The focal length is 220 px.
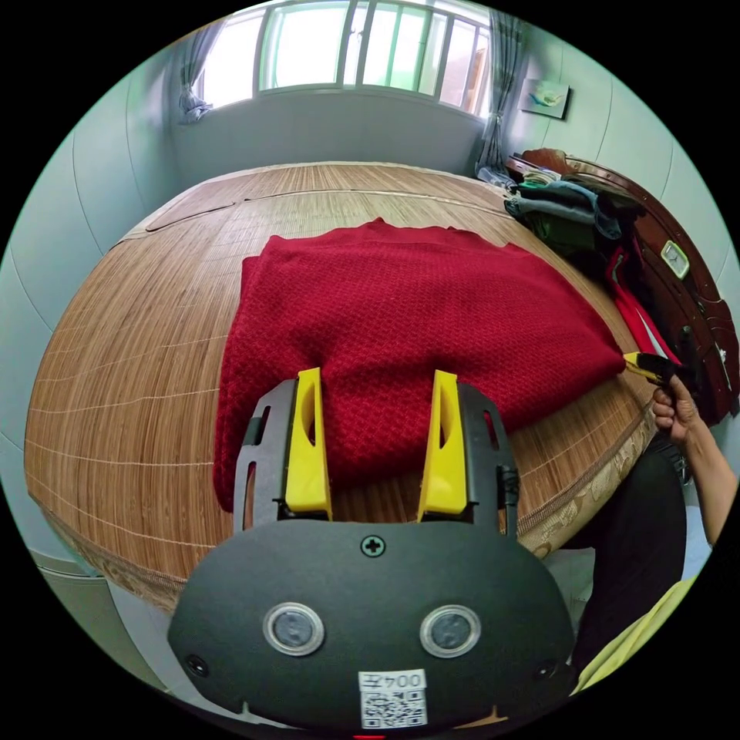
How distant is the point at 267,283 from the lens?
22.9 cm

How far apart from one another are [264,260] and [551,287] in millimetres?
520

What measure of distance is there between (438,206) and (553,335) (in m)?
0.61

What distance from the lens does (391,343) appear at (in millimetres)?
195

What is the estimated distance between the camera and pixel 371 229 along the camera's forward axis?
355 millimetres

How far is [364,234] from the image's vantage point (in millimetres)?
342

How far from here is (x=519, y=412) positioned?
0.18 metres

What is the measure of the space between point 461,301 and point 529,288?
0.584 ft

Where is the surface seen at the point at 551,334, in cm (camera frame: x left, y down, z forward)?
(-24.5, -5.9, 23.3)

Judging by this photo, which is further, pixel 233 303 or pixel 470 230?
pixel 470 230

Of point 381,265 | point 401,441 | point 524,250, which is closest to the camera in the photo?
point 401,441

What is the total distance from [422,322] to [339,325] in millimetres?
84

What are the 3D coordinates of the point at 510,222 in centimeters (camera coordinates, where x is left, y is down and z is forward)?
(-57.6, -64.2, 65.2)

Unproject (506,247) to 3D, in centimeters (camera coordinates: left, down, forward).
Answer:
(-35.2, -34.1, 44.5)

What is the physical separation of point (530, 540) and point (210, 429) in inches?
13.42

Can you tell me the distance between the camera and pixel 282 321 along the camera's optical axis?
20.4cm

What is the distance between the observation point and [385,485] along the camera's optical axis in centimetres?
17.6

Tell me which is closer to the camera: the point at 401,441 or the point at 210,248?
the point at 401,441

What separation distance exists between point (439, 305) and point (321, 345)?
140 millimetres

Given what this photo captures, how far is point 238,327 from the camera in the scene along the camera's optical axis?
0.18 meters

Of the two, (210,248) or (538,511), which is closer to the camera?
(538,511)

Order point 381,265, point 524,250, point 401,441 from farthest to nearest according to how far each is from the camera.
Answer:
point 524,250, point 381,265, point 401,441

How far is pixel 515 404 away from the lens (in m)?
0.18
